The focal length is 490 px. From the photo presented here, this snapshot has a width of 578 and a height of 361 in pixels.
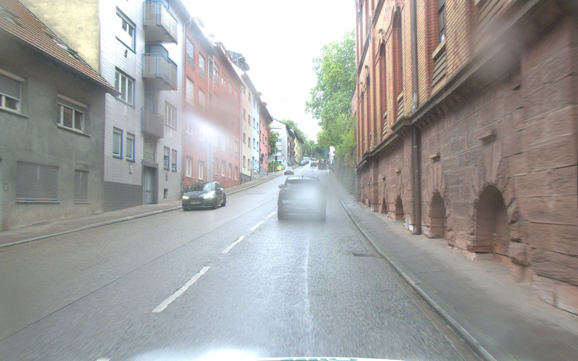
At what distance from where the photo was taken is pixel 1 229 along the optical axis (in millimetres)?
14564

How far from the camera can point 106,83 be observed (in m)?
21.0

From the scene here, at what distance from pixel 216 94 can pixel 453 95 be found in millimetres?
37054

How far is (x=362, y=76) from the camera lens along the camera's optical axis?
27.8 metres

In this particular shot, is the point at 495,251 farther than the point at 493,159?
Yes

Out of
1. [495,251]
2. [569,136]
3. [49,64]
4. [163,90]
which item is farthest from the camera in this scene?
[163,90]

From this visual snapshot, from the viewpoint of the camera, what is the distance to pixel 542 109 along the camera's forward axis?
5707 millimetres

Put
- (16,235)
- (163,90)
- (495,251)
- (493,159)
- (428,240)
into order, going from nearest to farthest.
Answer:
1. (493,159)
2. (495,251)
3. (428,240)
4. (16,235)
5. (163,90)

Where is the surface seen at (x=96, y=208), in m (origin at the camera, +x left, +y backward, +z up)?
(8.34, -20.53, -1.26)

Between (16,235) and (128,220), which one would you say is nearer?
(16,235)

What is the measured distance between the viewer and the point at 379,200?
825 inches

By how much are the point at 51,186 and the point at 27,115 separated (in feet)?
8.81

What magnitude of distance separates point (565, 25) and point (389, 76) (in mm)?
13133

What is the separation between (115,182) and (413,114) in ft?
50.4

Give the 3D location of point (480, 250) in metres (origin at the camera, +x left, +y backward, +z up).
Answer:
(-3.29, -8.57, -1.23)

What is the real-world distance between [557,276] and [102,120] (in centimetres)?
1963

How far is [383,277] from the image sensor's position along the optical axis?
7780mm

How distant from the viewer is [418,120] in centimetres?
1212

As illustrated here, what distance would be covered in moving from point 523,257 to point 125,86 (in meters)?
21.9

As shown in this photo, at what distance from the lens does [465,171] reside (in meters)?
9.27

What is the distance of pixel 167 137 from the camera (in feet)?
99.1

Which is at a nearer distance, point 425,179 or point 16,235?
point 425,179

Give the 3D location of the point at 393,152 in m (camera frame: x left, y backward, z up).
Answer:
(-3.56, -17.29, 0.85)
